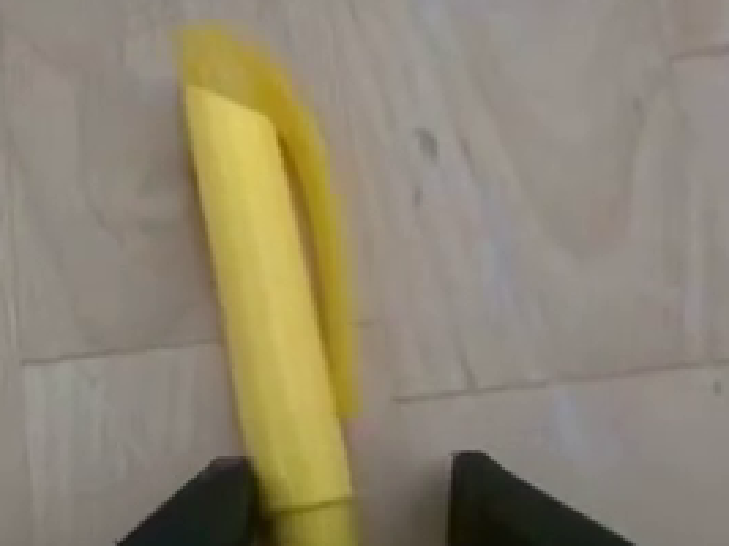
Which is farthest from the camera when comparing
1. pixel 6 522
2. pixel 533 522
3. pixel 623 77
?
pixel 623 77

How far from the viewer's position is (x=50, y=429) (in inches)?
4.45

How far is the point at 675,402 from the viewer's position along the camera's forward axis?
12.4 centimetres

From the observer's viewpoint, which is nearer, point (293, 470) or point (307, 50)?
point (293, 470)

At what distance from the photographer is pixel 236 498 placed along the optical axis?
91 mm

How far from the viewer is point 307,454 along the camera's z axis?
105 millimetres

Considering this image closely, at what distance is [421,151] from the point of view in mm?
127

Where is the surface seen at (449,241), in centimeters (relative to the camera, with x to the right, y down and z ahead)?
(1.1, -0.4, 12.4)

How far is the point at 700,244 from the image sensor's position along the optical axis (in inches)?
5.11

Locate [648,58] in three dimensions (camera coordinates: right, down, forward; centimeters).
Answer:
(3.9, -3.0, 13.4)

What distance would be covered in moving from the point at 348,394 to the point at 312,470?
0.015 m

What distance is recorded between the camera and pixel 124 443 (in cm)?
11.4

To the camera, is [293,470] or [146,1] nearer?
[293,470]

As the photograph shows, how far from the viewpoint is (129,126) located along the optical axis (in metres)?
0.123

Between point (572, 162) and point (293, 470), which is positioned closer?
point (293, 470)

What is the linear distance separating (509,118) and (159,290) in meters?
0.054

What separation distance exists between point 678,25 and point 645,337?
4.5cm

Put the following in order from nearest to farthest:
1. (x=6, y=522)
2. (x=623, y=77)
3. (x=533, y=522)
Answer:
(x=533, y=522) < (x=6, y=522) < (x=623, y=77)

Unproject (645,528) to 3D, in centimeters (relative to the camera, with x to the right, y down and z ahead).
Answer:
(3.6, 3.3, 11.8)

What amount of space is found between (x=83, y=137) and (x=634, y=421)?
0.084m

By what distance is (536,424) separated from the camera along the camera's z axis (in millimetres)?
120

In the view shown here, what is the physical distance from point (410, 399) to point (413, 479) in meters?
0.010

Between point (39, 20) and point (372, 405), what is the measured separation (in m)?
0.071
